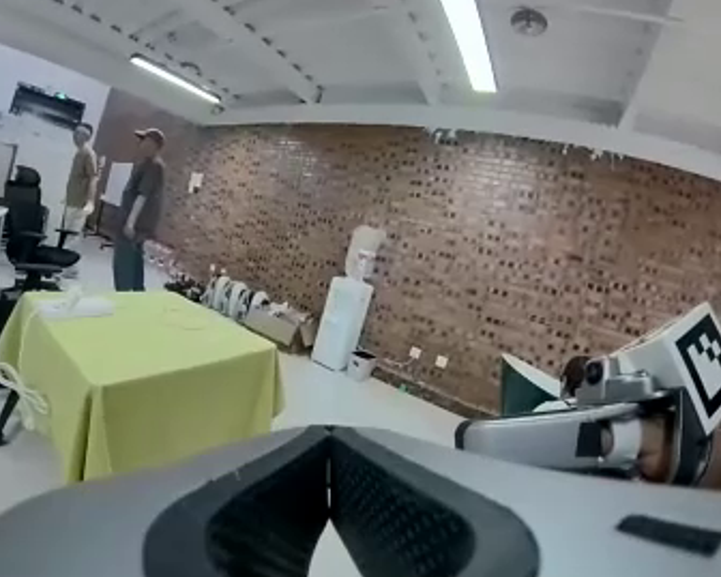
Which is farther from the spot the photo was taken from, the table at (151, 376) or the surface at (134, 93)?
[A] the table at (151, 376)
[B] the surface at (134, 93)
[B]
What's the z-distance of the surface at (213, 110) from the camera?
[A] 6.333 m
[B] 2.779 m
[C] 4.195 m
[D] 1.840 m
[C]
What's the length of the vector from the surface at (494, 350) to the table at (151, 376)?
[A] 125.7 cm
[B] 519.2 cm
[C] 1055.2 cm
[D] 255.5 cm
[D]
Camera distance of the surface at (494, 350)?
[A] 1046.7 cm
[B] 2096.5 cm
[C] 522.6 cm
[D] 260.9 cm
[D]
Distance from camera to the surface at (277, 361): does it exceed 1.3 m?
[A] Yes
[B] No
[B]
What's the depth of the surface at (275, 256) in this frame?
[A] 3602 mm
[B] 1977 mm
[A]
